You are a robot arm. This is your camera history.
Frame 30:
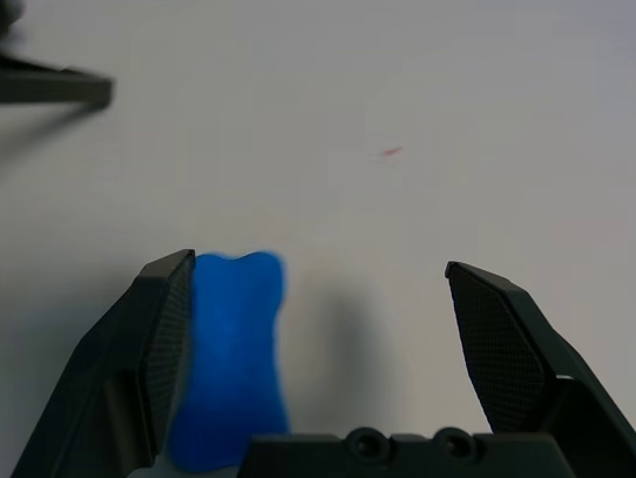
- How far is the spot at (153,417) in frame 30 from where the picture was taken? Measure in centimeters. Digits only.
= 8.4
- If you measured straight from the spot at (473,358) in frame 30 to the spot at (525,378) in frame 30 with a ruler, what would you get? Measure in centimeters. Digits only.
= 2.7
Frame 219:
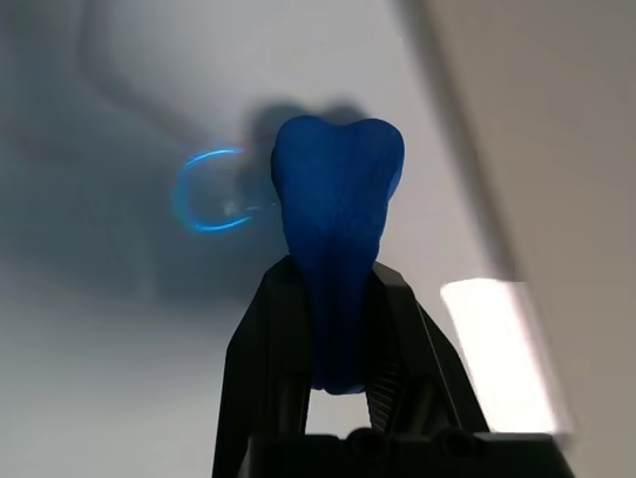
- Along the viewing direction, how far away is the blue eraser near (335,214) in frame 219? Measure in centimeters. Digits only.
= 11.9
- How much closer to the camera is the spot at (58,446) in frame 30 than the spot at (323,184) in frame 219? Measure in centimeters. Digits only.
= 5.8
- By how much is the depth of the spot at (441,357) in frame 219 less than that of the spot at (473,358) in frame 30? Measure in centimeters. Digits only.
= 2.5
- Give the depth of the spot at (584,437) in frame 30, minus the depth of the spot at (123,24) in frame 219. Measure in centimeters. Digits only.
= -6.5
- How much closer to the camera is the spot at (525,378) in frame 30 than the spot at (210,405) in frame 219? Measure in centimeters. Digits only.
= 9.4
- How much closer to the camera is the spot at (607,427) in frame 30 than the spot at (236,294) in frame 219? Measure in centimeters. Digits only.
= 10.1
